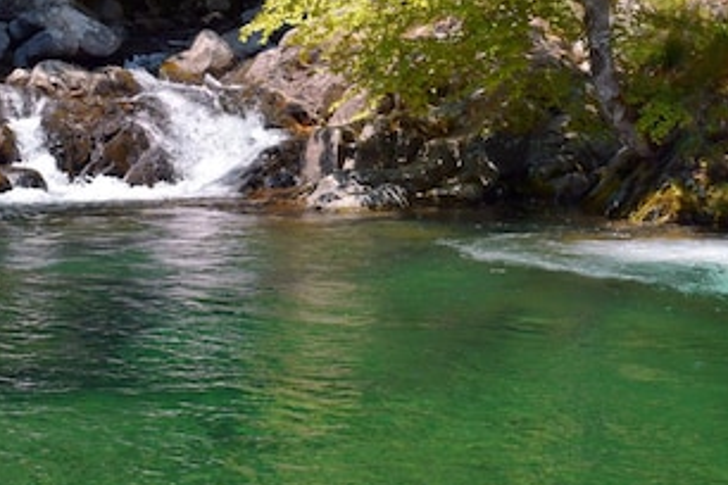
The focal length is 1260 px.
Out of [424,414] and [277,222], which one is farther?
[277,222]

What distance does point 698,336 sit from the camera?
992 cm

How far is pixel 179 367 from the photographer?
29.4ft

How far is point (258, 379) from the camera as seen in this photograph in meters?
8.61

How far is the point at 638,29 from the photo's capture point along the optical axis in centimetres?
1846

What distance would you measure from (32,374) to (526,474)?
147 inches

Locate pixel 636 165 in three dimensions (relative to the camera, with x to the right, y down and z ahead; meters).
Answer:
(3.86, -1.10, 17.87)

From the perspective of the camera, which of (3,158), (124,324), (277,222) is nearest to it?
(124,324)

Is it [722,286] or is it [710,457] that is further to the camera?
[722,286]

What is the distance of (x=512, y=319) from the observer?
415 inches

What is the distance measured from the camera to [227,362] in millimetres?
9097

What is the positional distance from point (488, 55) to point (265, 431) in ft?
36.9

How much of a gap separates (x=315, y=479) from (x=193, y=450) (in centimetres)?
84

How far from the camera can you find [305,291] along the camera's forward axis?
39.1 feet

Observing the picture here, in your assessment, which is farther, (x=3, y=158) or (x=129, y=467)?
(x=3, y=158)

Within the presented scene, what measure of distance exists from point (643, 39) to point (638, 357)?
9282 mm

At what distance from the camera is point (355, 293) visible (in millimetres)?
11806

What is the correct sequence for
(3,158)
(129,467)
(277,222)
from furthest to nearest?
1. (3,158)
2. (277,222)
3. (129,467)

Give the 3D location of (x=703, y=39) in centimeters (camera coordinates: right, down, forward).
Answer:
(466, -280, 1727)

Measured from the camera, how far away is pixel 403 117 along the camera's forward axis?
2055 centimetres

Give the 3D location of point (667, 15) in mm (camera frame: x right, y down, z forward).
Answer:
(4402, -3301, 18197)

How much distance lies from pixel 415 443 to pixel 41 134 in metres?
16.2

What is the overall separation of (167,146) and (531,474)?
16.2 m
